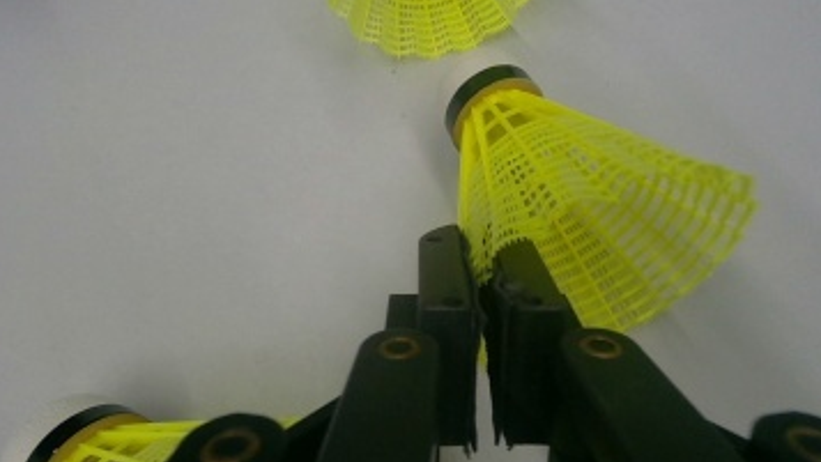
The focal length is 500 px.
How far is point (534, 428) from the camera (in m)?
0.076
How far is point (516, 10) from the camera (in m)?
0.160
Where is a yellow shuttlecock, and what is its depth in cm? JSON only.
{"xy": [421, 8], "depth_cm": 16.5}
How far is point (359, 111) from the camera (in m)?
0.160
